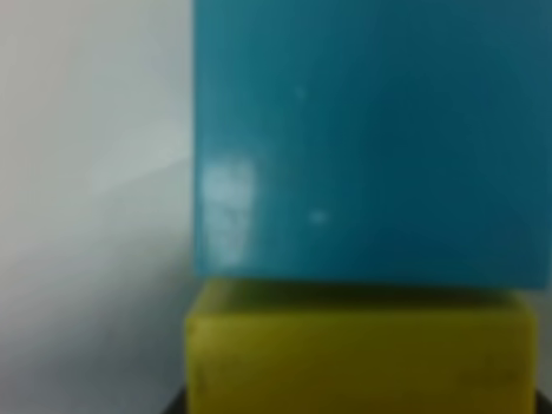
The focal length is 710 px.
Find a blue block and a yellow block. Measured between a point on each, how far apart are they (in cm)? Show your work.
Blue block: pixel (383, 118), depth: about 7.7 cm
Yellow block: pixel (360, 402), depth: about 8.4 cm
Difference in the image plane: about 3.3 cm
Depth difference = 8.4 - 7.7 = 0.7 cm
Total distance = sqrt(difference in the image plane^2 + depth difference^2) = sqrt(3.3^2 + 0.7^2) = 3.4 cm
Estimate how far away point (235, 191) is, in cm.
7.9
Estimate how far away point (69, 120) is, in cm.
11.7
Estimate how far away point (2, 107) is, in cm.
11.7
